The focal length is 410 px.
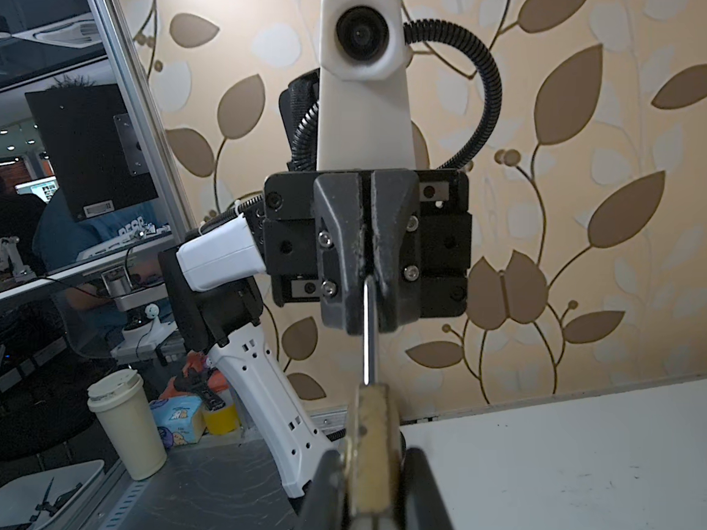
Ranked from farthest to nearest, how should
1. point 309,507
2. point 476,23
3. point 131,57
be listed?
point 131,57
point 476,23
point 309,507

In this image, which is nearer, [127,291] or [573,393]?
[573,393]

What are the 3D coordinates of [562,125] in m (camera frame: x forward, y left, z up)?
(0.642, -0.344, 0.214)

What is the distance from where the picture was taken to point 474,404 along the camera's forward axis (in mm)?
834

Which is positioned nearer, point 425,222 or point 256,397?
point 425,222

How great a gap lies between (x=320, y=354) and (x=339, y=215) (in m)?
0.713

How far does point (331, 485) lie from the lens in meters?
0.084

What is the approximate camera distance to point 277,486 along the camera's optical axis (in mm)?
727

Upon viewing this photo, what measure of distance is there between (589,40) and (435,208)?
585 mm

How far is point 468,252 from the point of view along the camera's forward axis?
0.704 feet

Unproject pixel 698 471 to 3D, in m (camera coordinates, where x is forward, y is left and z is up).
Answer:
(0.545, -0.465, -0.259)

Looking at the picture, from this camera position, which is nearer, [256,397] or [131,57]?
[256,397]

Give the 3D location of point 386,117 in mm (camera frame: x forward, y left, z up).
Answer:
(189, -16, 66)

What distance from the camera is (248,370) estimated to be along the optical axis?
509 millimetres

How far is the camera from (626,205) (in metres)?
0.670

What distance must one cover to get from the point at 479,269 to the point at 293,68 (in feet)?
1.517

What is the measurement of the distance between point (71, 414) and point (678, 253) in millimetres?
1727

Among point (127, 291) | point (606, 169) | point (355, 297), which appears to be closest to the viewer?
point (355, 297)

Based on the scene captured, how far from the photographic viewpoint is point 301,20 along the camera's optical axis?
0.647 meters

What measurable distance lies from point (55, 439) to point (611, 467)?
155.8 centimetres

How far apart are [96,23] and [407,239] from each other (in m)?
0.761

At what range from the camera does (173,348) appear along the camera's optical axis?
1.339m

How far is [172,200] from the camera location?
0.763 meters
